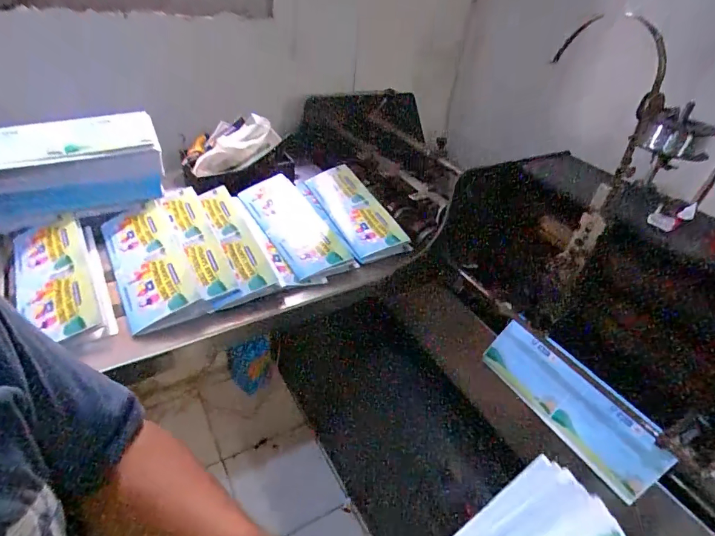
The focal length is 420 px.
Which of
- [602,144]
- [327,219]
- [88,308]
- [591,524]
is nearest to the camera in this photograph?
[591,524]

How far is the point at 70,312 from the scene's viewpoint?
0.613 meters

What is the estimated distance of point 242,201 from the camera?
92.7cm

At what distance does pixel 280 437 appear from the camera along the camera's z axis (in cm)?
72.6

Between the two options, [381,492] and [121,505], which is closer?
[121,505]

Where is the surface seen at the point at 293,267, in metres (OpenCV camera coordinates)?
(-0.116, -0.001, 0.756)

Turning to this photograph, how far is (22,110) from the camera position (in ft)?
3.886

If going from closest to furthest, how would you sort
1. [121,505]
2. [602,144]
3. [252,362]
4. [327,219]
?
[121,505]
[252,362]
[327,219]
[602,144]

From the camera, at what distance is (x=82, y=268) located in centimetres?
68.4

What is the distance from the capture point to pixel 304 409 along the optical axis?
0.737 metres

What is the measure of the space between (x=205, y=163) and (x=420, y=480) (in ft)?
2.592

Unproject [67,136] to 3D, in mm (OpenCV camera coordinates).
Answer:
(-593, -269, 859)

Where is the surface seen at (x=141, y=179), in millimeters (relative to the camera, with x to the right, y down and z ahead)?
(-452, -186, 880)

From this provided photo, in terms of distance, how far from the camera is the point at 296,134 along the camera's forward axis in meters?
1.380

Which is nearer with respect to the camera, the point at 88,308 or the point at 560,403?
the point at 88,308

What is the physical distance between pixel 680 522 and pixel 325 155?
46.90 inches

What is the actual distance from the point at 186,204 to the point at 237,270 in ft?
0.730

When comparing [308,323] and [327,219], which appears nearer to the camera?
[308,323]

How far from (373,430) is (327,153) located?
0.900 m

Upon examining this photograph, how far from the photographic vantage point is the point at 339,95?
42.21 inches

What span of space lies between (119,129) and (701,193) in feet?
3.526

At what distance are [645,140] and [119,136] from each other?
3.272 feet

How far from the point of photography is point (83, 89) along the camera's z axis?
116.8cm
